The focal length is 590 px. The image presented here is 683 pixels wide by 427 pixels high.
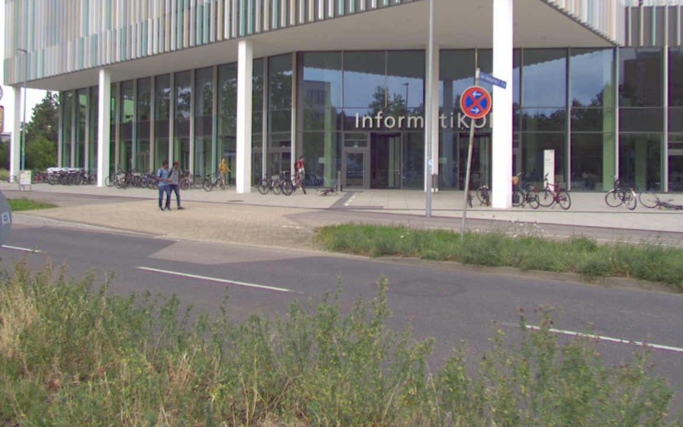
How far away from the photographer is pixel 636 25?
32352 mm

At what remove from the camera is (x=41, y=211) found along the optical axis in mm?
22490

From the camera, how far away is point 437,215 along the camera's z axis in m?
18.9

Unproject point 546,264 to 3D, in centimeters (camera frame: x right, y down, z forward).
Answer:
(321, 77, 957)

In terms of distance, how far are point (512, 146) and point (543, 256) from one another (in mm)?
13426

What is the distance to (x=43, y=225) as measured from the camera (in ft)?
58.8

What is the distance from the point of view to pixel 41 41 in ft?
145

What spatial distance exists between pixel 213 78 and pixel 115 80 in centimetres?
1079

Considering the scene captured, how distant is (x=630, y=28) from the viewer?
3216cm

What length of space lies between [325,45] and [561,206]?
50.1 feet

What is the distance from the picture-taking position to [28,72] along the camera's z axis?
45.4 m

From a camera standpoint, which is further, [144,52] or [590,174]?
[590,174]

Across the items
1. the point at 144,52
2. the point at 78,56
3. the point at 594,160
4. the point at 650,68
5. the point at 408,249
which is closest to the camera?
the point at 408,249

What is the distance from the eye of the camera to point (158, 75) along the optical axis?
42141 millimetres

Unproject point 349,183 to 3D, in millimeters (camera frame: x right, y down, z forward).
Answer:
(411, -1714, 34132)

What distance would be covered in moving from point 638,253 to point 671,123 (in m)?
27.6

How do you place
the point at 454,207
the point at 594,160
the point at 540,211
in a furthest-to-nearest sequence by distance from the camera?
the point at 594,160 > the point at 454,207 > the point at 540,211

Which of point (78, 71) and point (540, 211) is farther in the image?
point (78, 71)

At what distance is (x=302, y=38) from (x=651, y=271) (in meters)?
24.4

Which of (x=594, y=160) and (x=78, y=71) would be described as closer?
(x=78, y=71)

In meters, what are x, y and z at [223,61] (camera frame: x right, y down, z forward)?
(-7.51, -9.33, 36.76)

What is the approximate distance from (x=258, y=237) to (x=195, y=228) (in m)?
2.94

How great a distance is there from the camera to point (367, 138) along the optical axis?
3386 centimetres
